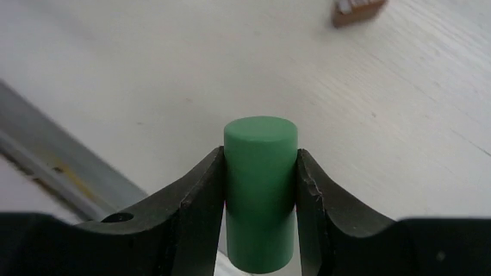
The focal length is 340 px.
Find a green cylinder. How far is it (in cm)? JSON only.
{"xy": [259, 143], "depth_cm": 11.9}
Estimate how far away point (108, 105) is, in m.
0.245
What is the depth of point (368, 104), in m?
0.230
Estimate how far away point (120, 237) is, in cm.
4.8
